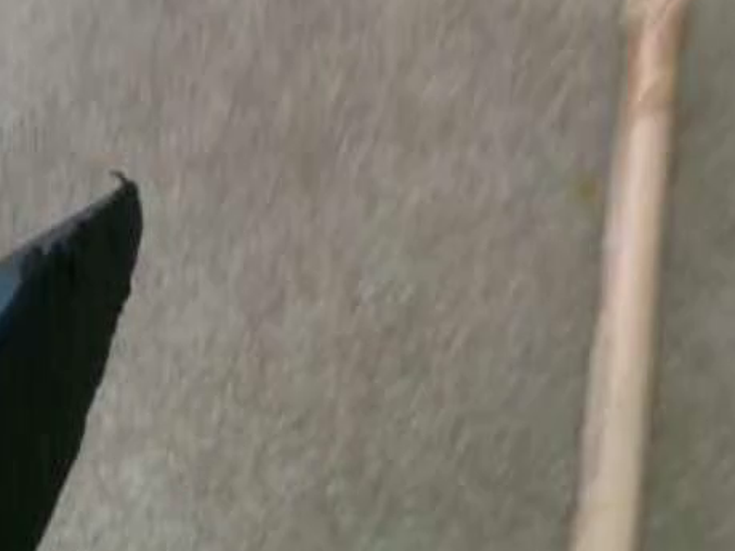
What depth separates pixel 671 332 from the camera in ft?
0.753

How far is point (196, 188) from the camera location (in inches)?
11.99

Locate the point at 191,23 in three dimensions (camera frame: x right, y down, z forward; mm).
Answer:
(-75, -80, 329)

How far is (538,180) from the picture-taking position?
0.258 meters

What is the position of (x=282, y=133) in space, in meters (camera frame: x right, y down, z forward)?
(-0.032, -0.041, 0.298)

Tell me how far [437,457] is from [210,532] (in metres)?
0.079

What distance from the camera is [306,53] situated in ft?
1.002

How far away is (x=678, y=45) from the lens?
25.1 cm

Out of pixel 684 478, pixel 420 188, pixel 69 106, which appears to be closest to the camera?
pixel 684 478

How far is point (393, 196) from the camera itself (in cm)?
27.5

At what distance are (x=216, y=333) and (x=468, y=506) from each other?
0.338 feet

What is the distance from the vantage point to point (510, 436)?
0.239 metres

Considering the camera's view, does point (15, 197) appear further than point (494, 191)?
Yes

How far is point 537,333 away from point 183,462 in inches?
4.93

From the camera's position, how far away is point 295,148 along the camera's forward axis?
295mm

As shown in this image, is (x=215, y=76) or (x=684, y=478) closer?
(x=684, y=478)

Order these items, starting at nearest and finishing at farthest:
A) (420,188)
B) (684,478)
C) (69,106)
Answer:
(684,478), (420,188), (69,106)

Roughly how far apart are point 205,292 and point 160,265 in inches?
0.91

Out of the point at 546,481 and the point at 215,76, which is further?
the point at 215,76

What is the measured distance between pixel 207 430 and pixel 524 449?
110 millimetres

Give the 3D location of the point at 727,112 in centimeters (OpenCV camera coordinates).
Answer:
(11.6, -3.9, 24.3)

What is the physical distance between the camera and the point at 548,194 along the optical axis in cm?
25.6

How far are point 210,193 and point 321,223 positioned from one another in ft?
0.160
